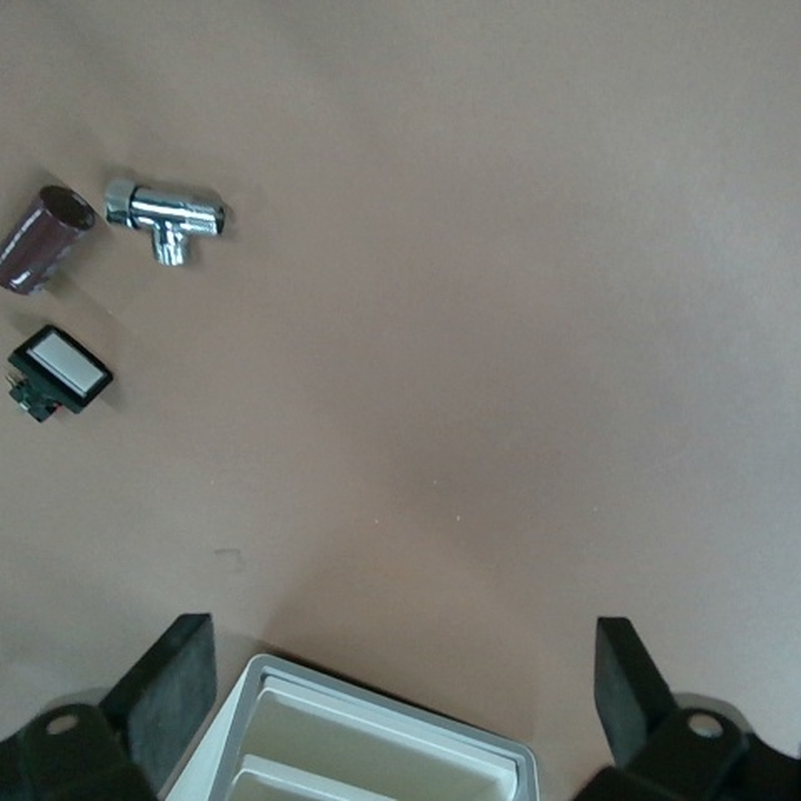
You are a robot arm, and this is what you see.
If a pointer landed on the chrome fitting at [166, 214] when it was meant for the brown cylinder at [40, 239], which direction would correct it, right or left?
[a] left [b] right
a
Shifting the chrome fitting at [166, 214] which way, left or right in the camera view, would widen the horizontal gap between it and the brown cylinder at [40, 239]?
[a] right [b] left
a
